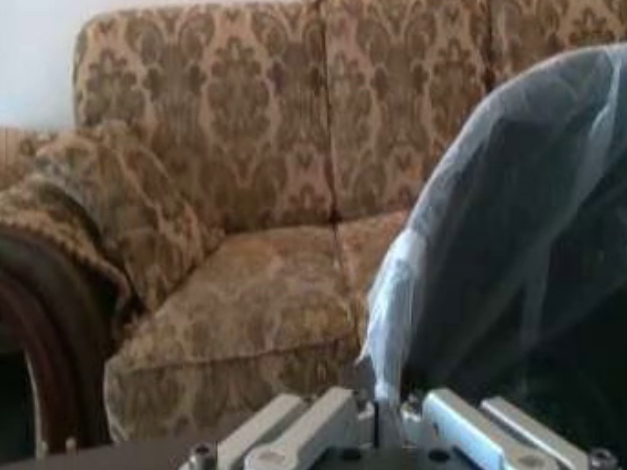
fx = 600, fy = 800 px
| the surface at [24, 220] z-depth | 4.2 feet |
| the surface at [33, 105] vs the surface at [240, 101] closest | the surface at [240, 101] |
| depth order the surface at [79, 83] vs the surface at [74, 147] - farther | the surface at [79, 83] |
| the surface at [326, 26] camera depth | 6.0 feet |
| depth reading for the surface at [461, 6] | 6.0 feet |
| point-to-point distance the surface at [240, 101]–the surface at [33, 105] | 2.6 feet |
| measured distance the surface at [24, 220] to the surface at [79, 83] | 1.9 feet |
